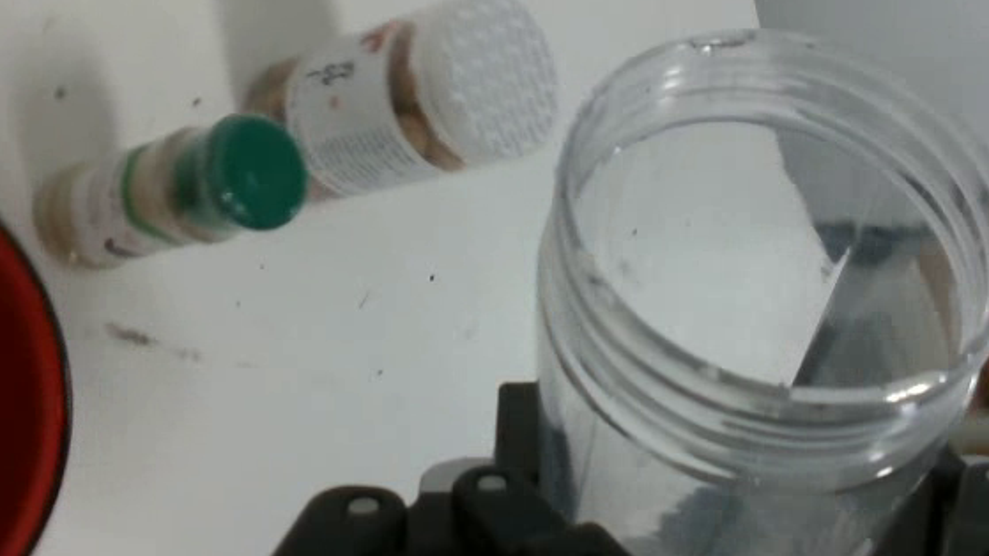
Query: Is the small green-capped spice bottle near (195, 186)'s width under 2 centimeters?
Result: No.
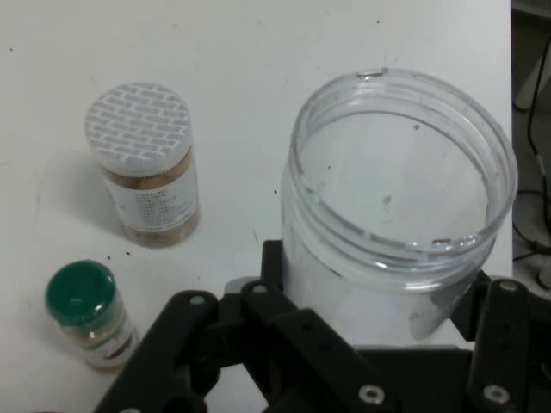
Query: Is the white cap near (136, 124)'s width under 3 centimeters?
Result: No.
